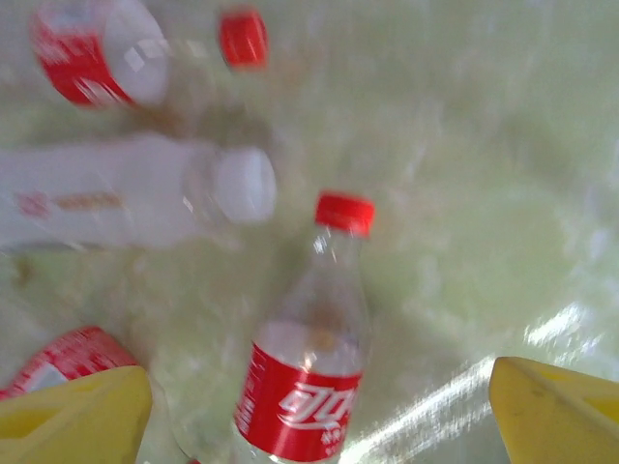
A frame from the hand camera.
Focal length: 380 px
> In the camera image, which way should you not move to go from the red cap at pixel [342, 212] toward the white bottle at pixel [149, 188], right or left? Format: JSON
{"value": "right"}
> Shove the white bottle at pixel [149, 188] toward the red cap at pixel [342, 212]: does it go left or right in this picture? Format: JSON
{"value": "right"}
